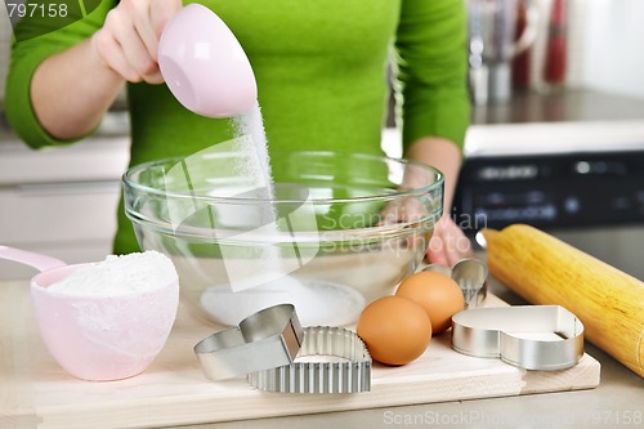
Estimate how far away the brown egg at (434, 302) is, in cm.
95.2
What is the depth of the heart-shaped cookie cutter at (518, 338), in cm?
92.1
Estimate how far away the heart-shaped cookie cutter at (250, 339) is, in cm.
86.0
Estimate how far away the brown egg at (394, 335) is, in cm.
88.7
